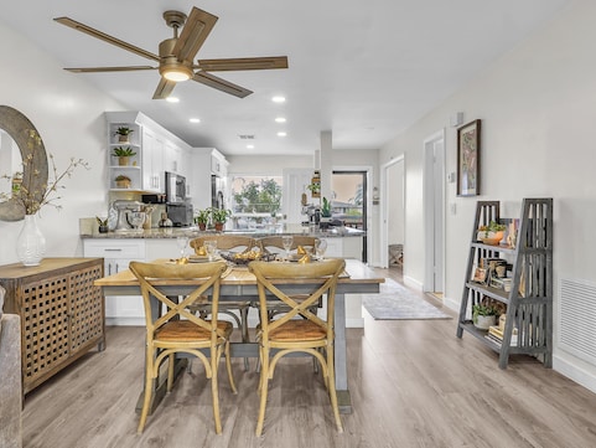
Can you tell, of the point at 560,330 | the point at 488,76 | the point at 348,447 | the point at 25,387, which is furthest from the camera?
the point at 488,76

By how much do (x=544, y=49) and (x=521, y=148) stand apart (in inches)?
29.4

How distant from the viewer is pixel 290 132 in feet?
21.2

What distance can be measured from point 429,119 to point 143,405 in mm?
4748

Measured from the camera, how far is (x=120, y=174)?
4703 mm

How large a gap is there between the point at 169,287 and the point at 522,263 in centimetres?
242

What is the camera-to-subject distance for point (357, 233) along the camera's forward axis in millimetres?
4204

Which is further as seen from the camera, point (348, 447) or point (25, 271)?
point (25, 271)

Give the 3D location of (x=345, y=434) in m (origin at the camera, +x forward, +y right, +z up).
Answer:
(2.08, 0.24, -1.07)

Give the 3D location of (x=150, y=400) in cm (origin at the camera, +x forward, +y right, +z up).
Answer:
(218, -78, -93)

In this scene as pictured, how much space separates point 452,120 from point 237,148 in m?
4.43

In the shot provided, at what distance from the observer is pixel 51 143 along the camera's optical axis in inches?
137

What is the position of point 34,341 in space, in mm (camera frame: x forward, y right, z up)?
(2519, -1626, -725)

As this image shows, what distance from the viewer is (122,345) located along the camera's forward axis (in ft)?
11.5

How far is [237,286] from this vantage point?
2.26 m

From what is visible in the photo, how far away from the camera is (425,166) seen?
562 centimetres

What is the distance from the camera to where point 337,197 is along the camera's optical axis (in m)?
9.23

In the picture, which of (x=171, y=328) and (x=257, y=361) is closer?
(x=171, y=328)

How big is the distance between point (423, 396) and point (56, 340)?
2.42 m

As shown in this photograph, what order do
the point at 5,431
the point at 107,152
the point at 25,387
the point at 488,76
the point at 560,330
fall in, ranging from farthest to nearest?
1. the point at 107,152
2. the point at 488,76
3. the point at 560,330
4. the point at 25,387
5. the point at 5,431

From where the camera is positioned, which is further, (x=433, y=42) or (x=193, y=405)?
(x=433, y=42)

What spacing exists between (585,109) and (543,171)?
0.56 metres

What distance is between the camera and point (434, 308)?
4805 mm
